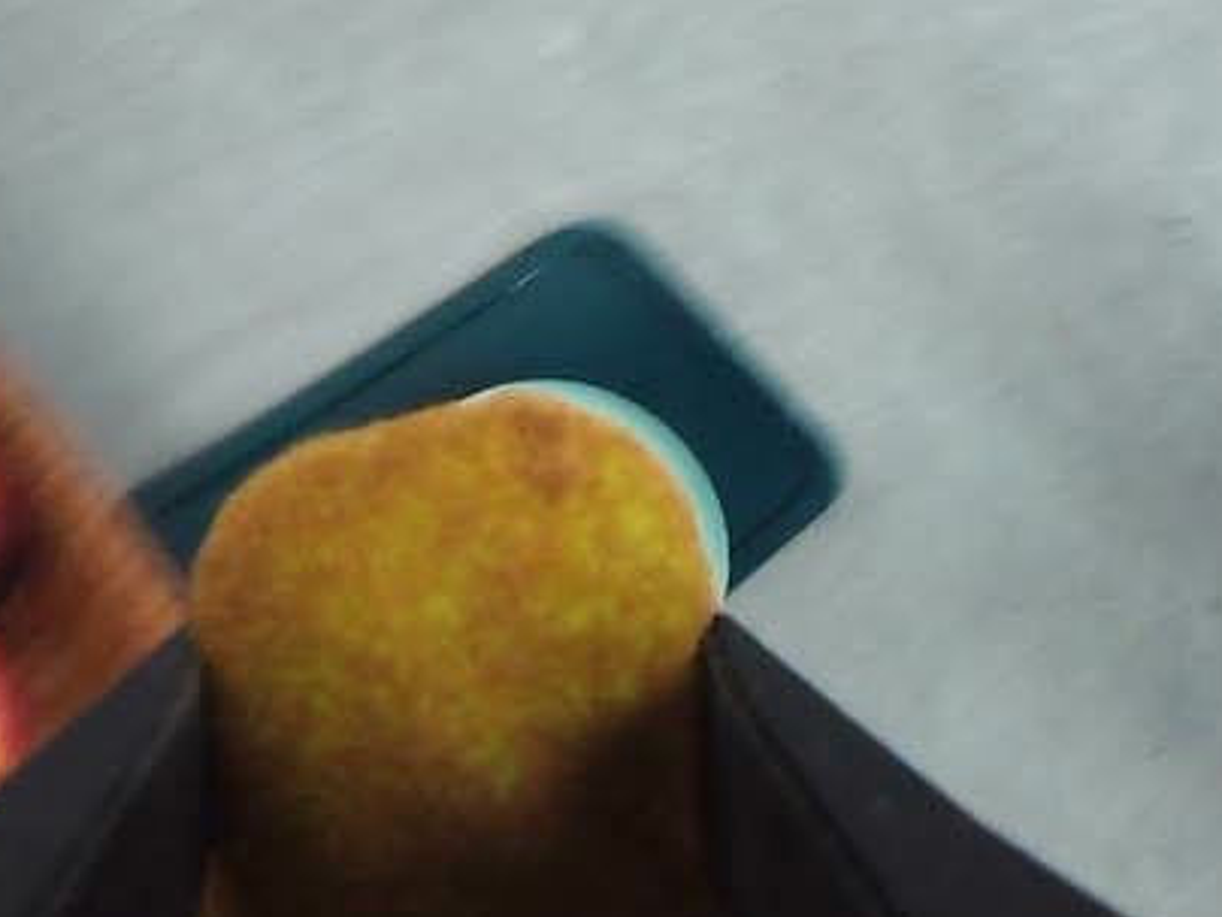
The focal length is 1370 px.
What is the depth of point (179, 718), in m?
0.10
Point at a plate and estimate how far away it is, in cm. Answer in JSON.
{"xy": [685, 364], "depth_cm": 58.1}
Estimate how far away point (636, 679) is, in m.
0.11
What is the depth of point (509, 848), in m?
0.11
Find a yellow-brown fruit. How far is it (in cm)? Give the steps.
Pixel: (458, 703)
Opposite edges: (216, 721), (694, 721)
Apparent size = 694 - 216 = 478 px
True size: about 3.9 cm
Distance from the camera = focal length * true size / apparent size = 1370 * 3.9 / 478 = 11.2 cm
